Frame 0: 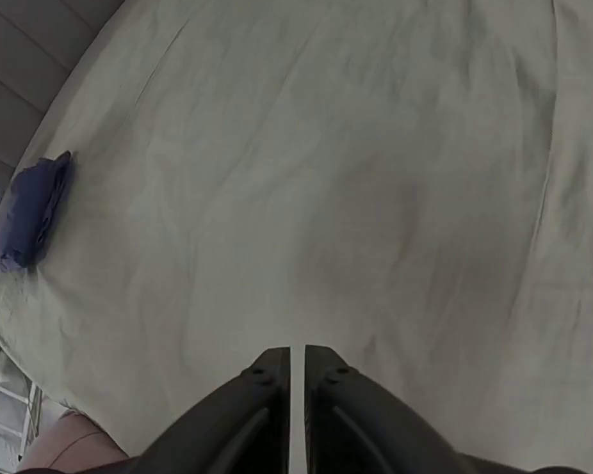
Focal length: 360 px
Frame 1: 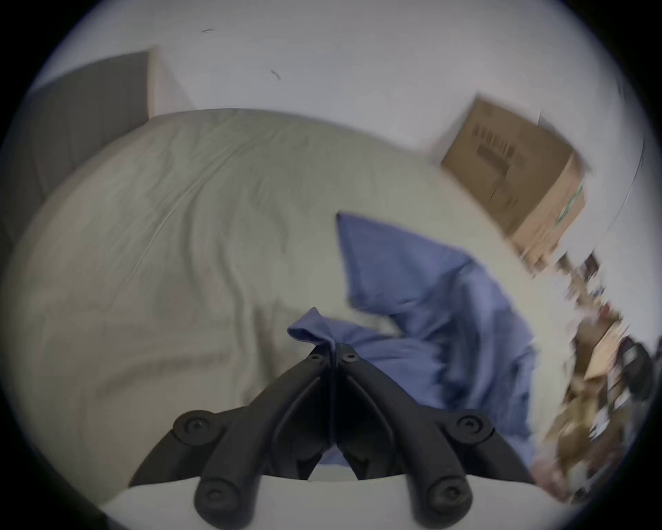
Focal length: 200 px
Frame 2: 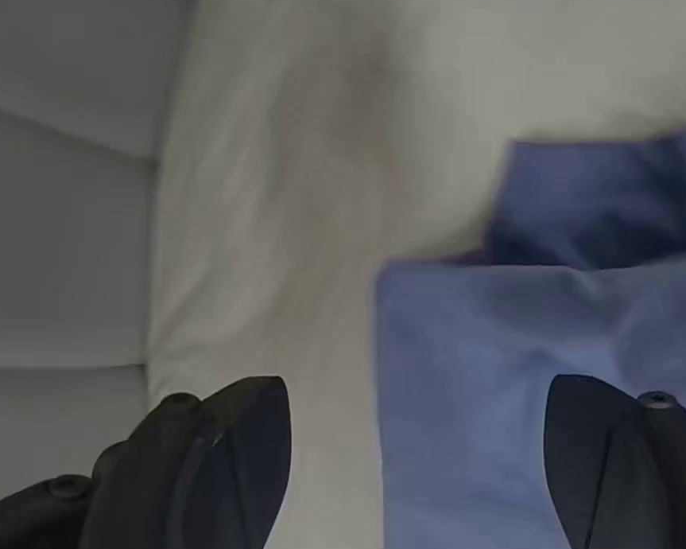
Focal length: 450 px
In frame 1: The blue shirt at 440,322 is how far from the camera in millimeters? 187
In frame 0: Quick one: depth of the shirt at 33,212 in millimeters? 431
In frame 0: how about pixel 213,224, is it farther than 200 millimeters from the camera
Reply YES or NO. YES.
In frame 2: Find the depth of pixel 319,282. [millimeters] 248
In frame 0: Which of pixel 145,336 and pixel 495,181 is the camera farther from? pixel 145,336
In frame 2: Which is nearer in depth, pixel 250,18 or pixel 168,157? pixel 250,18
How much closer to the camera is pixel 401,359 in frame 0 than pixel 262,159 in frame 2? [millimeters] 98
